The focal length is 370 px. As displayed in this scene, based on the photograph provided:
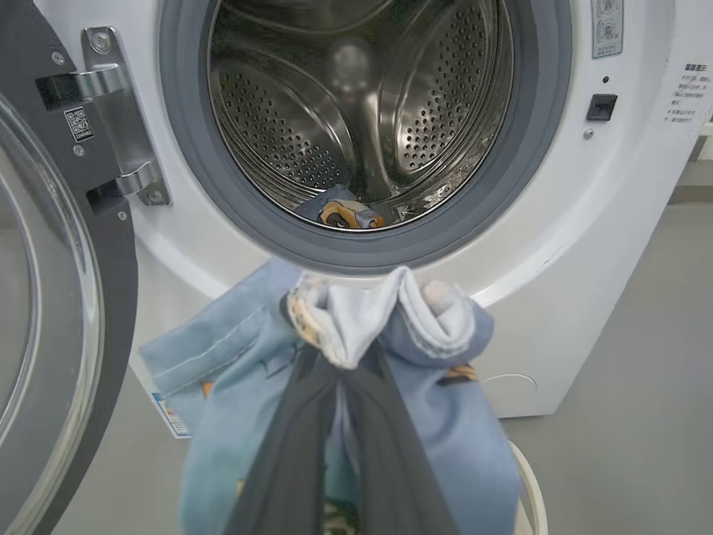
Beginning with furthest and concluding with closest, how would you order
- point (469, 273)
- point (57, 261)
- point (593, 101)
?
point (469, 273) > point (593, 101) > point (57, 261)

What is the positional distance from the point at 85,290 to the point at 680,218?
1429mm

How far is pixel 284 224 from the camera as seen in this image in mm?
353

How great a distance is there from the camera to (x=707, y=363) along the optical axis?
613mm

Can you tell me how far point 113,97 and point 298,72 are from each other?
364mm

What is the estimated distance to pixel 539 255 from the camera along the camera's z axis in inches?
14.20

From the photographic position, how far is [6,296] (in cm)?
18.5

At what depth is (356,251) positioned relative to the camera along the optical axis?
367mm

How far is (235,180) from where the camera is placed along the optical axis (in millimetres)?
314

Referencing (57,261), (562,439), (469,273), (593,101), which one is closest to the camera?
(57,261)

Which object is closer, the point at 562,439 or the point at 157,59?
the point at 157,59

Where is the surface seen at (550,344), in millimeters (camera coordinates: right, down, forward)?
(230, 92, 431)

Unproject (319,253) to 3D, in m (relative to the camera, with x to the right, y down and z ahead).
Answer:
(-0.037, -0.014, 0.361)

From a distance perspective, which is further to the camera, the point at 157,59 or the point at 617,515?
the point at 617,515

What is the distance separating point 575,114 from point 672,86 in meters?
0.068

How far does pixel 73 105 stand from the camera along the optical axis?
0.212 metres

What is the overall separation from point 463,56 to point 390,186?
0.231m

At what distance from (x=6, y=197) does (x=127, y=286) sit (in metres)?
0.113

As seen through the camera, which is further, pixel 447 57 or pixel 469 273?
pixel 447 57

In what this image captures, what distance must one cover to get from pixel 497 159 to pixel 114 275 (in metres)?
0.334

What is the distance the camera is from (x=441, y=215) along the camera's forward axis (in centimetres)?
36.8

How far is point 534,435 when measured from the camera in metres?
0.517

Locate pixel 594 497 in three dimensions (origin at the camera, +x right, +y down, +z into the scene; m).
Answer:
(0.297, 0.288, 0.447)
